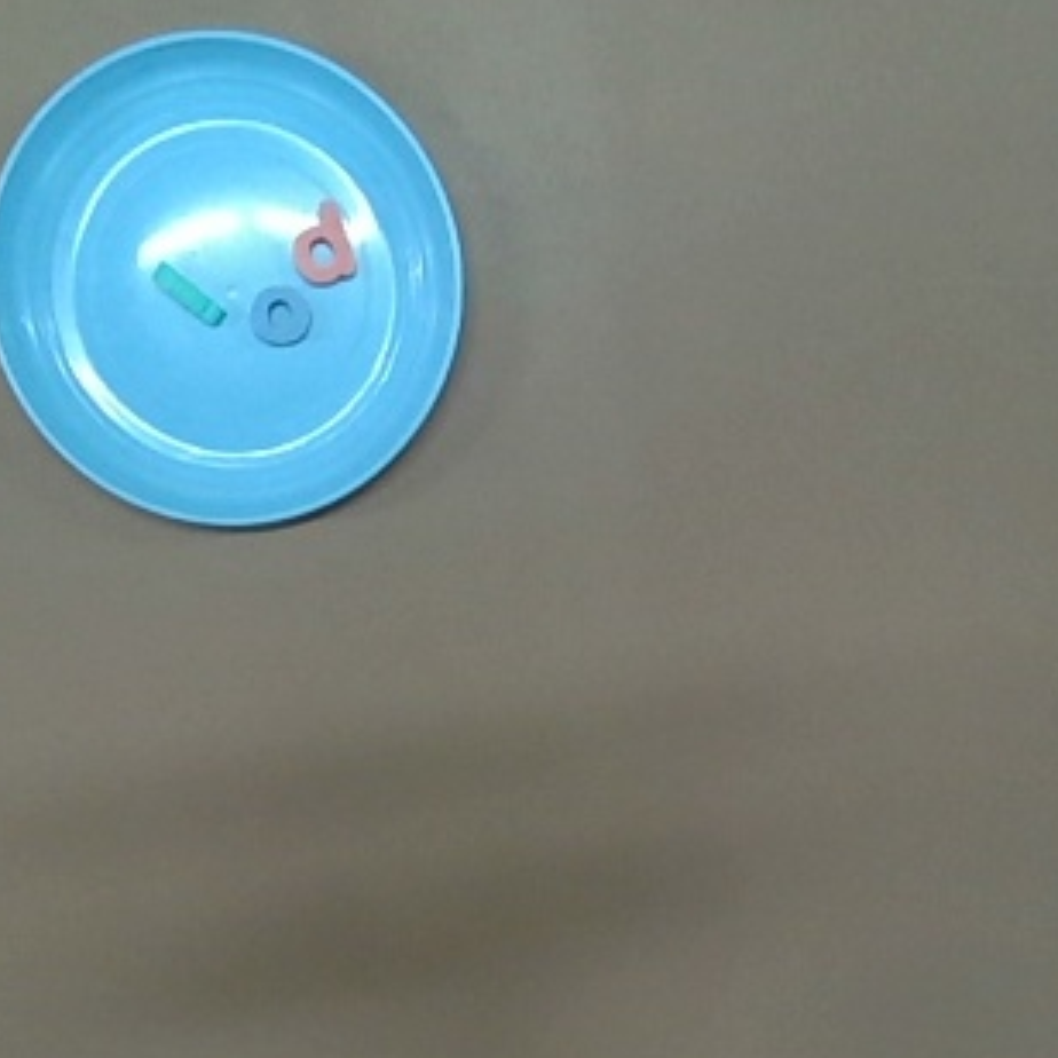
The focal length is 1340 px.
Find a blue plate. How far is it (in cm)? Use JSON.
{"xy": [173, 410], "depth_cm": 57.9}
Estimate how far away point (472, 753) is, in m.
0.63
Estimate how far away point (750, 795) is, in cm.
64.0
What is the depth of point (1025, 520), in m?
0.62
